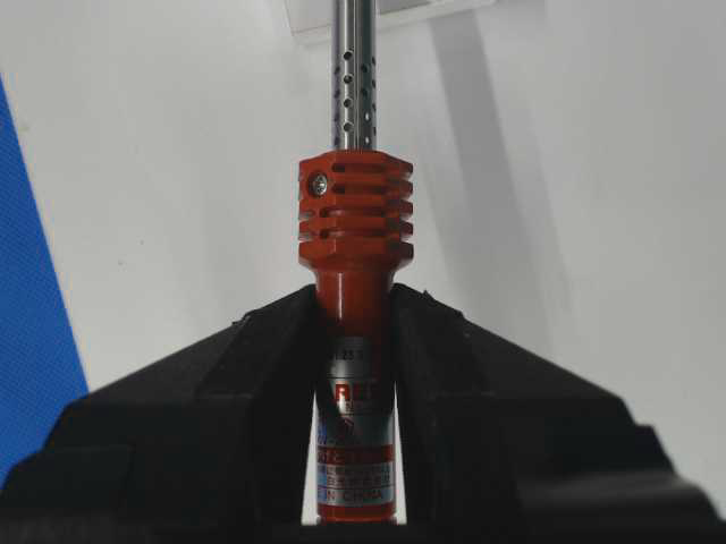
estimated depth of the red handle at <353, 285>: 14.8 cm
shallower of point <160, 270> and point <368, 28>: point <368, 28>
point <104, 277> observed depth: 22.0 cm
